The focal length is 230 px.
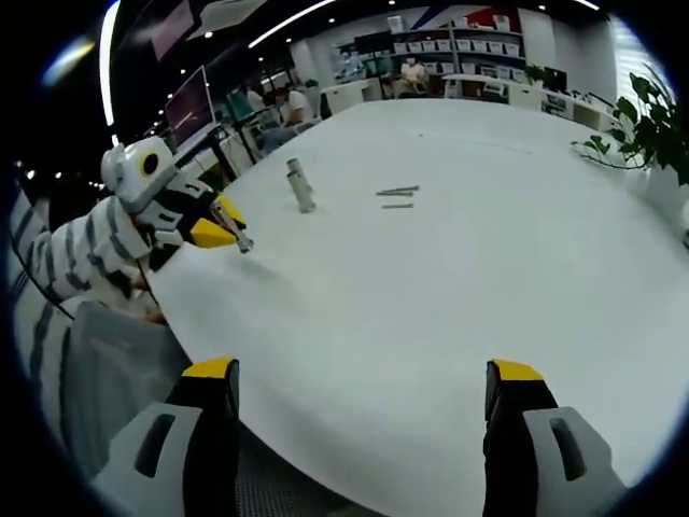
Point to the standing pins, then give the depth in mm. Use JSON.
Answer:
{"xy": [298, 186], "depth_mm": 303}

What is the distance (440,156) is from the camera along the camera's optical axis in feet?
1.190

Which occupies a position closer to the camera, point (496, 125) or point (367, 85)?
point (496, 125)

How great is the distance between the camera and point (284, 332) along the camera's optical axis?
205mm

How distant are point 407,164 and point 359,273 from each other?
244 mm

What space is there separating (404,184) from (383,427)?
0.305 meters

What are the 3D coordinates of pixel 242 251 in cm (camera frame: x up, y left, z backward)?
(1.2, 11.7, -21.8)

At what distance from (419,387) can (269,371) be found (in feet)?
0.423

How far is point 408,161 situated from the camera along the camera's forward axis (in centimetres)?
37.3

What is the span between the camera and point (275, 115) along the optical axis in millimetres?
2116

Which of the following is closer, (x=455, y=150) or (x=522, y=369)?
(x=522, y=369)

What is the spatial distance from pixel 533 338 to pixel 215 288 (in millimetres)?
368

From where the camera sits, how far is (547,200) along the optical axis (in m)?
0.229

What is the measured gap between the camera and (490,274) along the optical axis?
18.9 centimetres

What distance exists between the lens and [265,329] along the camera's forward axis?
0.696ft

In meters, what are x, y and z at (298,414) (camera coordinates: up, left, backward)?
(-0.119, 0.045, -0.149)

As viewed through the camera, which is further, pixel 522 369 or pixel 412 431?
pixel 412 431

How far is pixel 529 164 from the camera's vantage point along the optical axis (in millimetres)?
296
